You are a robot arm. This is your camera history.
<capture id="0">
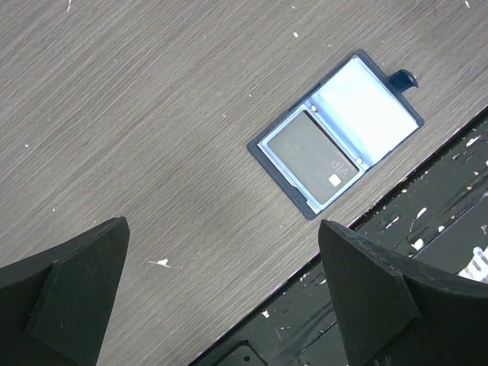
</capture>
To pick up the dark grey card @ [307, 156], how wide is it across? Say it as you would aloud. Fifty-one millimetres.
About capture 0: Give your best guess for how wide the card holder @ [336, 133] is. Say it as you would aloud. One hundred two millimetres.
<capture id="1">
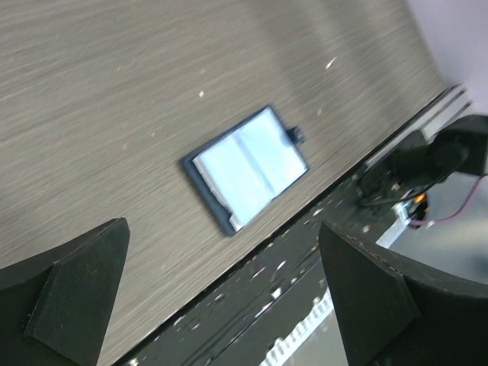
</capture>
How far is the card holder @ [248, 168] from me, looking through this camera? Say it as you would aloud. Three hundred ninety-three millimetres.
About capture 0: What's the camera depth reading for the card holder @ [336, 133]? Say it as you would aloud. Three hundred thirty-six millimetres.
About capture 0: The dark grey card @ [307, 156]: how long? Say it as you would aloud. Eighty-four millimetres.
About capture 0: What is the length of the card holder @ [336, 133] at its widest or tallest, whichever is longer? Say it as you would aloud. One hundred sixty-nine millimetres.
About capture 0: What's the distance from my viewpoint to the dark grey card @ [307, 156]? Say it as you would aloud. Three hundred thirty-five millimetres.
